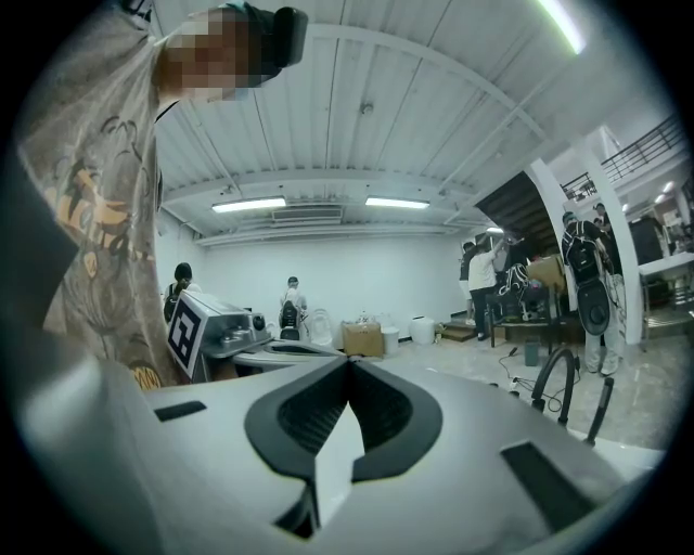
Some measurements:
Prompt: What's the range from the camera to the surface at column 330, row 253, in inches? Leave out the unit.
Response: 142

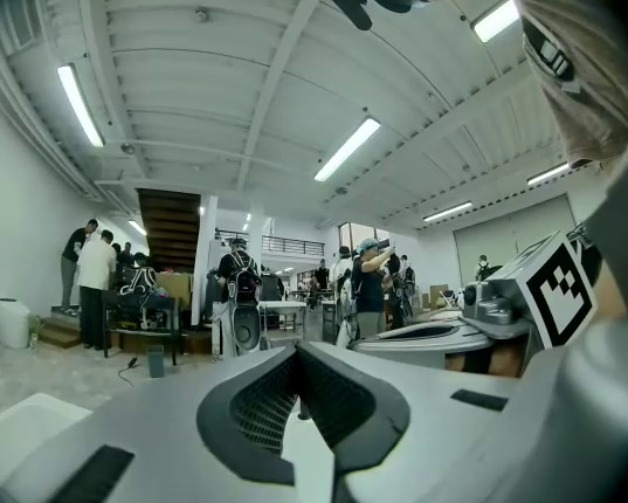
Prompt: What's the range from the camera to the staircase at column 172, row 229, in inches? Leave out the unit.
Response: 126

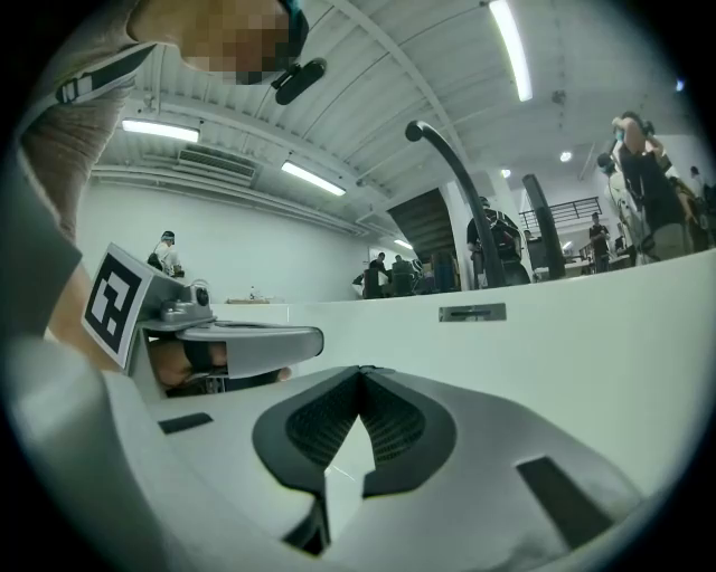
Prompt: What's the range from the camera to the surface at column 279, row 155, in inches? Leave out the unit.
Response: 86

